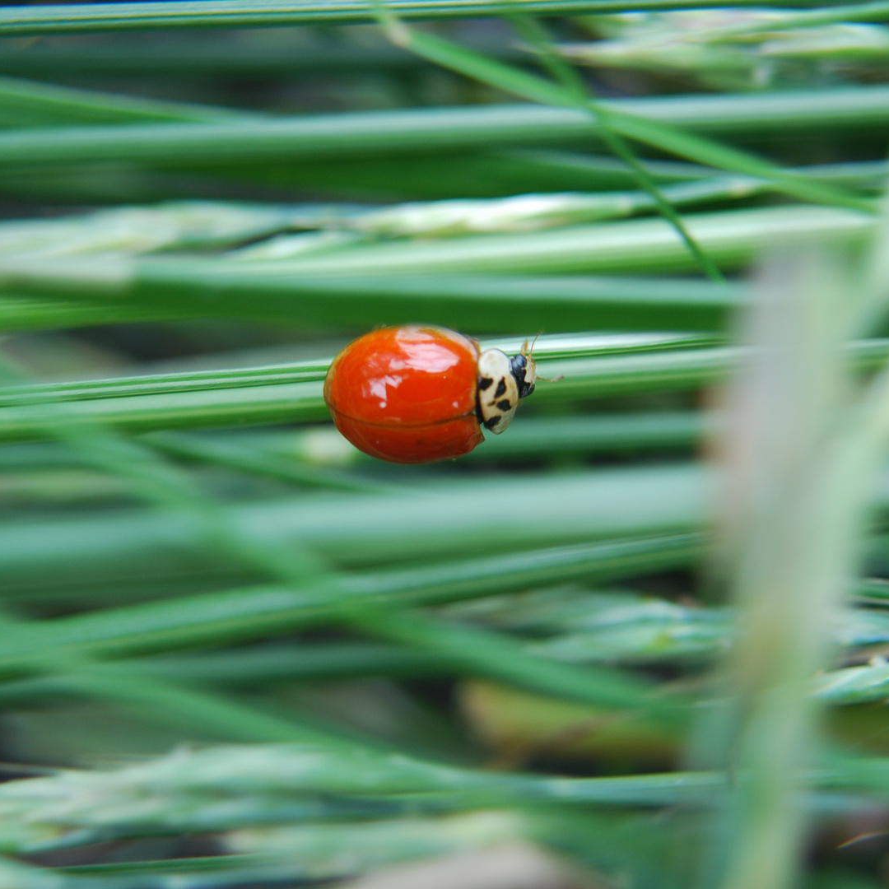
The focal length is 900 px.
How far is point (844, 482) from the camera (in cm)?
1.6
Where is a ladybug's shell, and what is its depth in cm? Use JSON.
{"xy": [406, 393], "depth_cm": 3.3}
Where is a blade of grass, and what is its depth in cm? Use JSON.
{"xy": [621, 122], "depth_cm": 3.1}
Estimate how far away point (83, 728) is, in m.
0.044
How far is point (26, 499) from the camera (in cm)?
4.2
